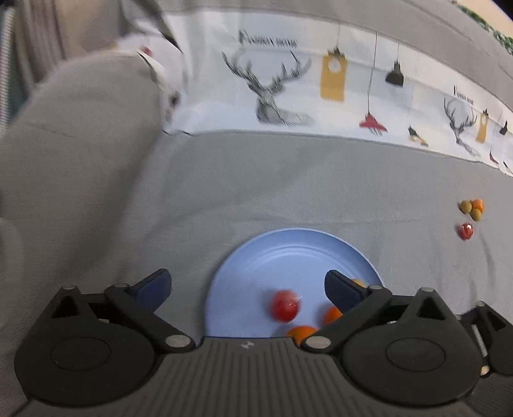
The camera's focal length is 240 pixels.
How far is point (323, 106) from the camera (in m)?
0.483
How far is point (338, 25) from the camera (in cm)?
37.3
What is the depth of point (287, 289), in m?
0.242
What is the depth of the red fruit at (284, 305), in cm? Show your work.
Physical span ≈ 3.0 cm
Edge pixels: (270, 303), (299, 308)
Span in pixels = √((299 − 270)² + (308 − 303)²) = 29 px
Depth = focal length × physical span ÷ span in pixels = 240 × 3.0 ÷ 29 = 24.8 cm
